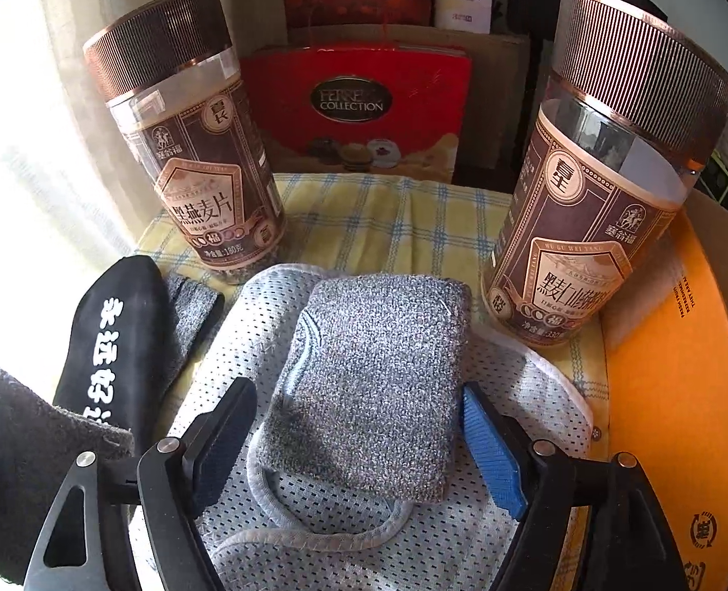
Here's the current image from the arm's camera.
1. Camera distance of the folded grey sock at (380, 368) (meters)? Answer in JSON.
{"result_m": 0.114}
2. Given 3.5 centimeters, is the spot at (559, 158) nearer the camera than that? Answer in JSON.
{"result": false}
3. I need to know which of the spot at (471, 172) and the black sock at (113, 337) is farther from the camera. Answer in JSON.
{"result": "spot at (471, 172)"}
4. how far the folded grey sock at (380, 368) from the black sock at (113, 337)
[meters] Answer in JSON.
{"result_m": 0.159}
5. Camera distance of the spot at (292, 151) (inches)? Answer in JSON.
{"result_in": 18.5}
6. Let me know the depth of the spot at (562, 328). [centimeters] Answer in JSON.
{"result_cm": 12.1}
